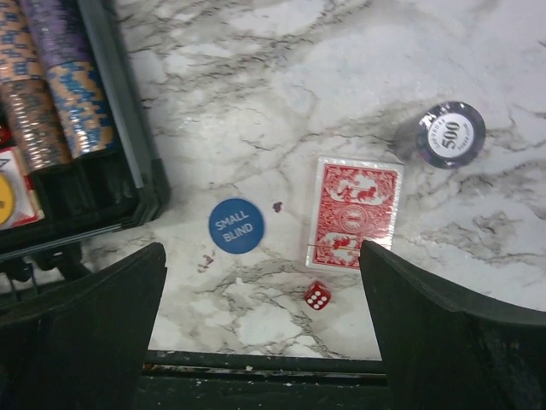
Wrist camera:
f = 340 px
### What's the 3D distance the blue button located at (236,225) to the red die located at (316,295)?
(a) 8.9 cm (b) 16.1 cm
(a)

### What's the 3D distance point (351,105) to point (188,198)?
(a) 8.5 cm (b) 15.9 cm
(b)

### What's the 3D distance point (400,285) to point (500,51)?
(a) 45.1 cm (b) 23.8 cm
(b)

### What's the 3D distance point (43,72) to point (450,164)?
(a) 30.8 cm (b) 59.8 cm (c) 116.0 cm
(a)

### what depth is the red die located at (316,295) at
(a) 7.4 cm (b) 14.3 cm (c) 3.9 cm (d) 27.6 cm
(d)

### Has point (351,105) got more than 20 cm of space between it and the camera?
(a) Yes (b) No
(a)

